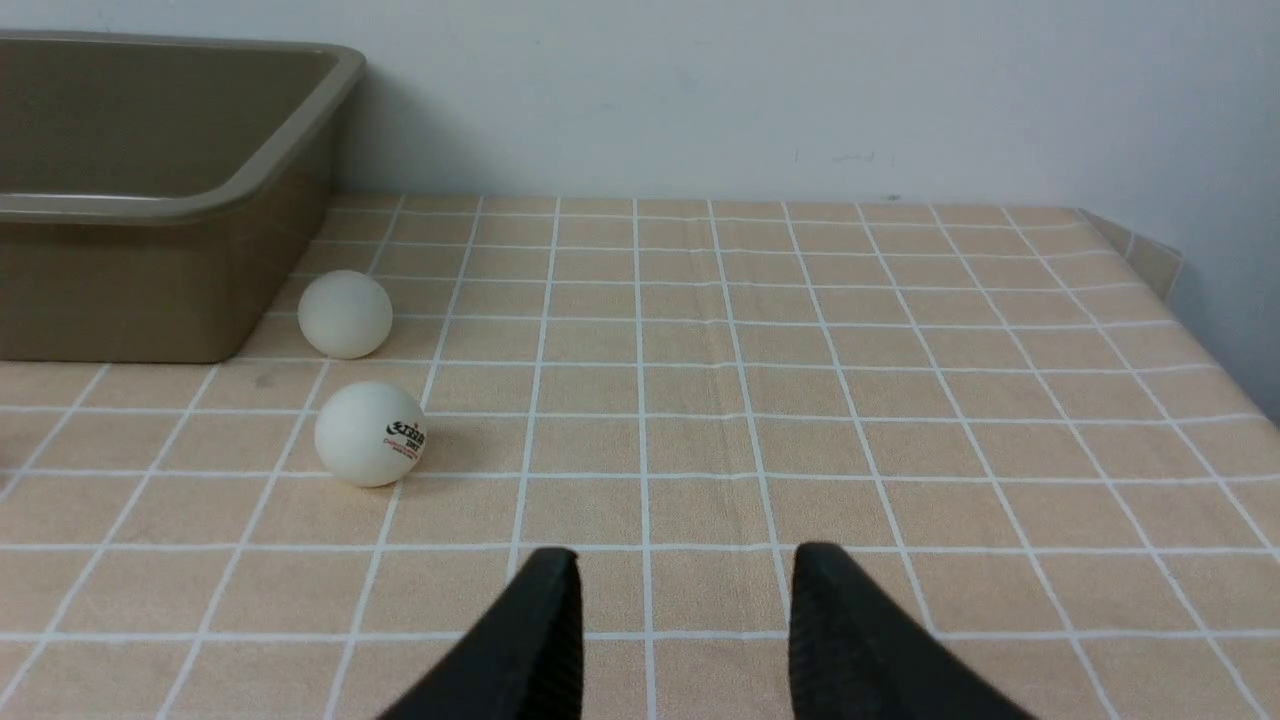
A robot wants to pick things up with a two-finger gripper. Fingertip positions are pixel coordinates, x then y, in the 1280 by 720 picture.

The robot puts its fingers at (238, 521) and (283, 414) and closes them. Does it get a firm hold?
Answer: No

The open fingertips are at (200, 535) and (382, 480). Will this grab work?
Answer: No

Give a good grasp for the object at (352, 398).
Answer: [[295, 496], [459, 444]]

